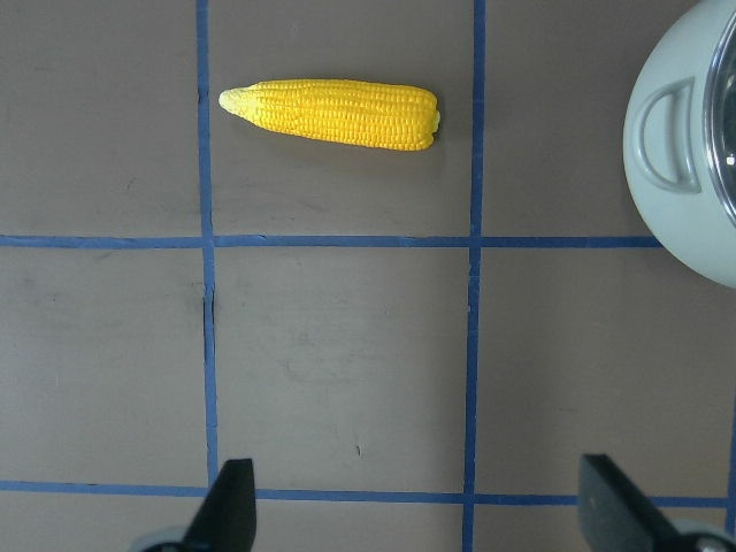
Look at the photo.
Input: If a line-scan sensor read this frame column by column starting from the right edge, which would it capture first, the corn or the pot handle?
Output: the pot handle
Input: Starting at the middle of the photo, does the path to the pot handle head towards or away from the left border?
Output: away from
